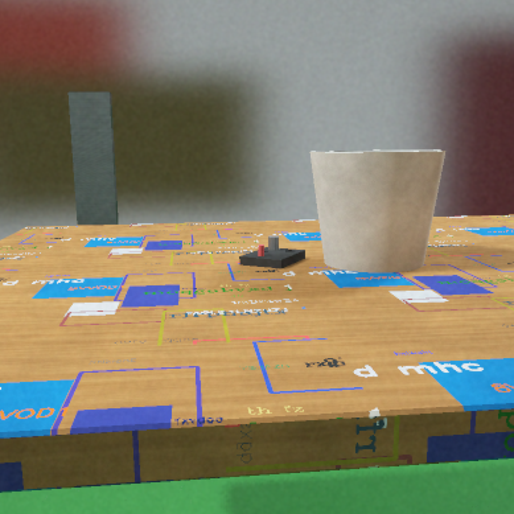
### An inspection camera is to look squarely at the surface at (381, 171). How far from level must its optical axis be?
8 degrees.

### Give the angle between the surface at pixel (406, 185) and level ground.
82 degrees.

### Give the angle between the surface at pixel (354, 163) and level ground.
82 degrees.

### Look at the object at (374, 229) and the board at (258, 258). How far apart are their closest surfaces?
2.3 cm.

